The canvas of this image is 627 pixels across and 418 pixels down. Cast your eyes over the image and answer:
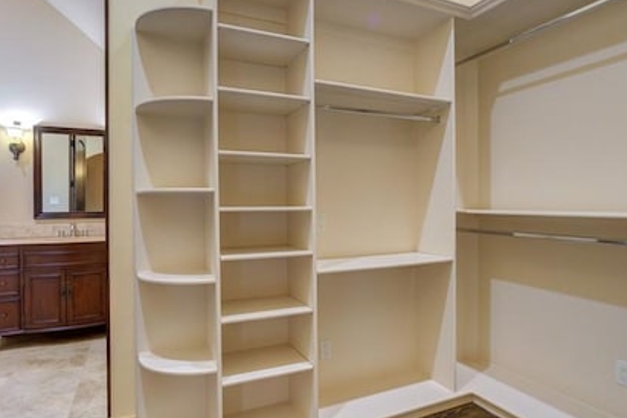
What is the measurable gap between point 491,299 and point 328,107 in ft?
5.66

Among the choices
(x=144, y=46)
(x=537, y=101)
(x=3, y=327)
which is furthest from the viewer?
(x=3, y=327)

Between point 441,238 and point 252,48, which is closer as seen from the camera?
point 252,48

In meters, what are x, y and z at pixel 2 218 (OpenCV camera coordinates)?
(-3.03, 0.10, 3.95)

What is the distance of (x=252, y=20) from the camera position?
216cm

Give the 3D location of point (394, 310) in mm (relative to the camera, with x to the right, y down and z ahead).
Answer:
(535, 664, 2563)

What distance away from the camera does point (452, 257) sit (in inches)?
90.0

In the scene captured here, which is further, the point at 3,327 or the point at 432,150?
the point at 3,327

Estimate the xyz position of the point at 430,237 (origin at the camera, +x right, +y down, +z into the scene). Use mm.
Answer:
(745, 179, 2462)

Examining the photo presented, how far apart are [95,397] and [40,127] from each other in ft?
9.13

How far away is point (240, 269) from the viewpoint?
2.15 meters

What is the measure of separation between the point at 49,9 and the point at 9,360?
10.3 ft

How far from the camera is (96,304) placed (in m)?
3.78

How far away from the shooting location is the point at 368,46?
246 centimetres

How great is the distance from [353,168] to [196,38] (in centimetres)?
112

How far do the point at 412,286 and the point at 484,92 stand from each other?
4.70 ft

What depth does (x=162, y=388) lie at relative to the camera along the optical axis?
2.01m

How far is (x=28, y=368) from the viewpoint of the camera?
317 centimetres

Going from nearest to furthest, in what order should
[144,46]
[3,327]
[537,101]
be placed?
1. [144,46]
2. [537,101]
3. [3,327]

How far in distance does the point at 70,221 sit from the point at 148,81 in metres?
2.92

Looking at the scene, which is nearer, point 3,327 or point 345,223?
point 345,223

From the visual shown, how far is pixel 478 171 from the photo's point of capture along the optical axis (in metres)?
2.76

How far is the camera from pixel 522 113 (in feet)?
8.02
